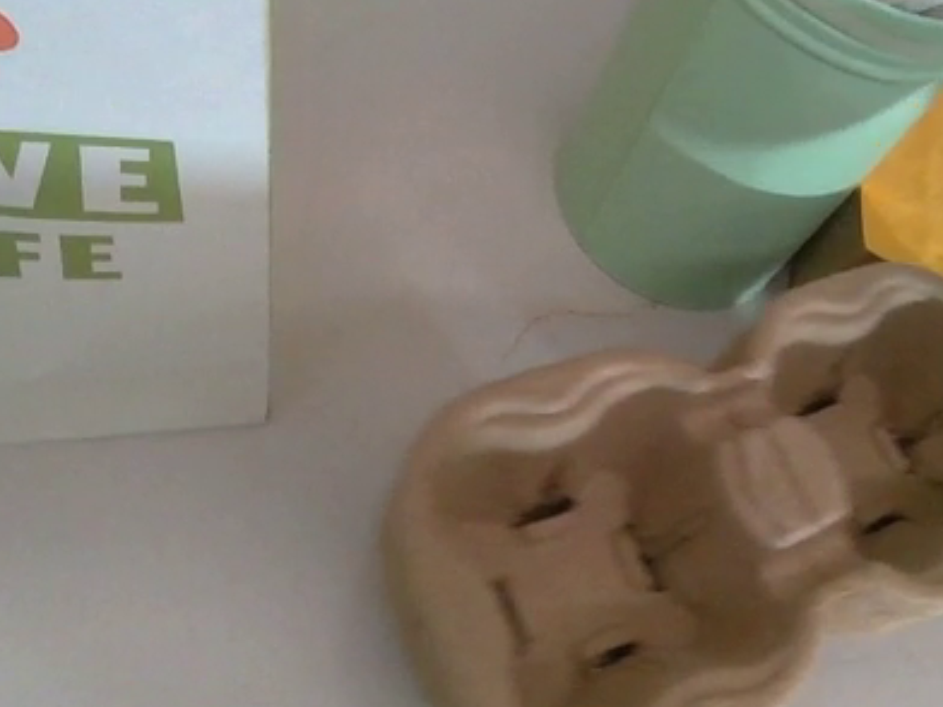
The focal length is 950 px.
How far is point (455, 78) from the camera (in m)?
0.385
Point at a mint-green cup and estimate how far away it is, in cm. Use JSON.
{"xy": [758, 85], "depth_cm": 27.5}
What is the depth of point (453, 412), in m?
0.244
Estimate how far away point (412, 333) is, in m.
0.333
